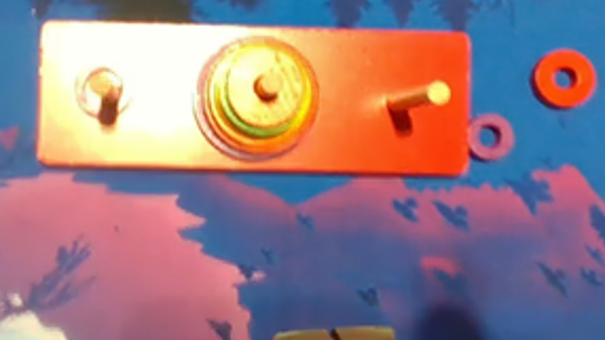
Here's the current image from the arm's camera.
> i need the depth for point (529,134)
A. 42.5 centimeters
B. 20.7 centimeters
A.
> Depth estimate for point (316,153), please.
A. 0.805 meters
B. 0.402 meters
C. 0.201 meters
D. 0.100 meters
B.
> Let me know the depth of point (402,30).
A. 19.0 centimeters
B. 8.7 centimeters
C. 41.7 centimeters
C.
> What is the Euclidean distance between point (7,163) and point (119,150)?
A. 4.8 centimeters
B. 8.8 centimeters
A.
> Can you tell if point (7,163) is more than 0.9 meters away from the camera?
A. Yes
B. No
B.
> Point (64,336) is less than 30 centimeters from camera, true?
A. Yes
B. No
B.
